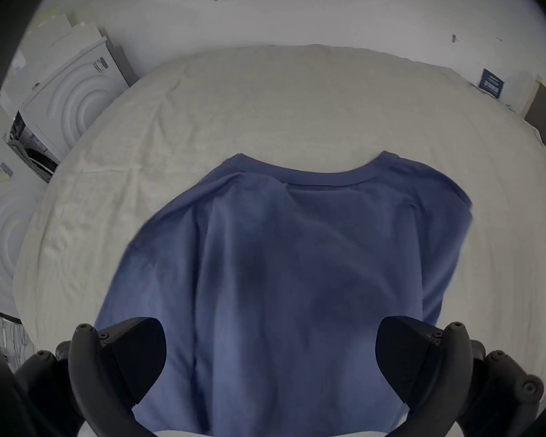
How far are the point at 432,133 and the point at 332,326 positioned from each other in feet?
1.079

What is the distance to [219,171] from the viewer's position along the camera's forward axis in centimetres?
21.5

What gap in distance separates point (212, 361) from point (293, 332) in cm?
7.4

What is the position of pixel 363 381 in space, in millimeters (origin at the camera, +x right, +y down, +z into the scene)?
(68, 122, 101)

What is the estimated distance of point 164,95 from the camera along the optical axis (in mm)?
403

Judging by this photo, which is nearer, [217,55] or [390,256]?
[390,256]

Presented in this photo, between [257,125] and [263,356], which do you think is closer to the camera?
[263,356]

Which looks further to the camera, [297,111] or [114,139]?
[114,139]

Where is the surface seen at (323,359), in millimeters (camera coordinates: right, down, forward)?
(38, 106, 118)

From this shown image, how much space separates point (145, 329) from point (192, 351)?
0.095m

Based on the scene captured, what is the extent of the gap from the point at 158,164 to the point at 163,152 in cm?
2.6

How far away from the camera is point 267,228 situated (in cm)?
18.0

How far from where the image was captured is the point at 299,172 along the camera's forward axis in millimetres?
209

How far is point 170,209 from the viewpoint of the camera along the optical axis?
203mm

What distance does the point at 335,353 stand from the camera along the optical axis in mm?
118

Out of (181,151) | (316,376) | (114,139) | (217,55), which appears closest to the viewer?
(316,376)

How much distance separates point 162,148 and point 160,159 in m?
0.029

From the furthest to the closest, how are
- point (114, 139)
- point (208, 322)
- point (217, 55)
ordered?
point (217, 55)
point (114, 139)
point (208, 322)

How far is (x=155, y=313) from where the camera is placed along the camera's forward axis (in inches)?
5.63

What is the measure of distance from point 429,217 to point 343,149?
0.130 m

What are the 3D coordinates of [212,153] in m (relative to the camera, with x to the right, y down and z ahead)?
(-0.082, -0.088, 0.248)

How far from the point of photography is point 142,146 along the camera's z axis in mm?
291

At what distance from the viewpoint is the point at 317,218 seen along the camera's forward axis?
17.6 centimetres
